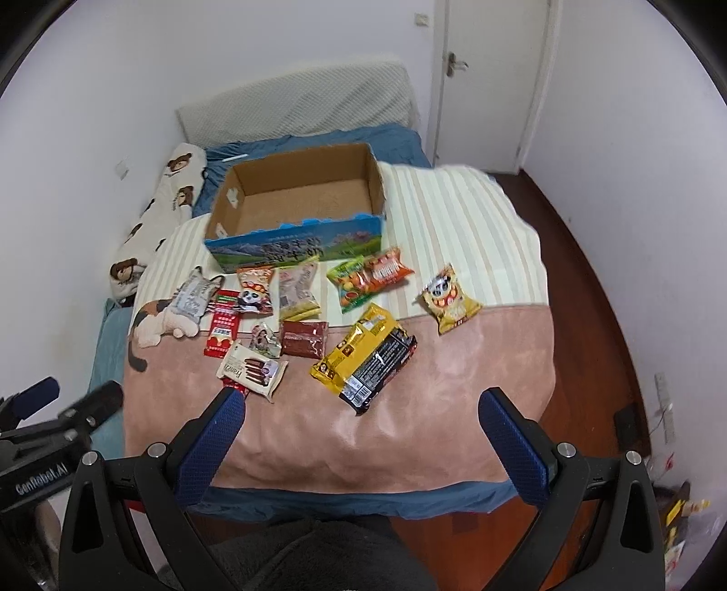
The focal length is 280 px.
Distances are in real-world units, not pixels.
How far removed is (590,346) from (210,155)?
2.63 m

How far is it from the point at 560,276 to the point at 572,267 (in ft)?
0.57

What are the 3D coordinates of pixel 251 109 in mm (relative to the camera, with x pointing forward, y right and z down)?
(1296, -663, -1200)

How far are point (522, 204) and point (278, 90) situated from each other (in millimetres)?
1848

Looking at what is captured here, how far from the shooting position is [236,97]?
3.947 feet

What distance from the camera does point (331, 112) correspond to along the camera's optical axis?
1.40m

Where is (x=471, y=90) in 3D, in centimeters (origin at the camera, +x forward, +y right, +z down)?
(131.9, 72.9, -142.0)

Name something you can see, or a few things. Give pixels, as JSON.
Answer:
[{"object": "empty cardboard box", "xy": [300, 196]}, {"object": "white wafer pack", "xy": [252, 371]}, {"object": "yellow panda bag", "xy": [448, 300]}, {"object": "brown packet", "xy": [303, 339]}, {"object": "white door", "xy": [491, 73]}]

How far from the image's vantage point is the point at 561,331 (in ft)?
4.15

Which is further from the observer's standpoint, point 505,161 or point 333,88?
point 505,161

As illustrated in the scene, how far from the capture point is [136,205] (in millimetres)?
1090

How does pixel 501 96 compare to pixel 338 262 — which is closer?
pixel 338 262

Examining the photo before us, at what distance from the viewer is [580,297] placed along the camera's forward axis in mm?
1354

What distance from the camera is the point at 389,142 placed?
1380 millimetres

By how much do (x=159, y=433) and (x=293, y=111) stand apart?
171.7 centimetres

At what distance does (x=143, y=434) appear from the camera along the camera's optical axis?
15.60 inches

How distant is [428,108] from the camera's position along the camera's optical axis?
146.7 cm

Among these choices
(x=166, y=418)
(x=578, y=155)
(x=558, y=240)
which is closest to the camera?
(x=166, y=418)
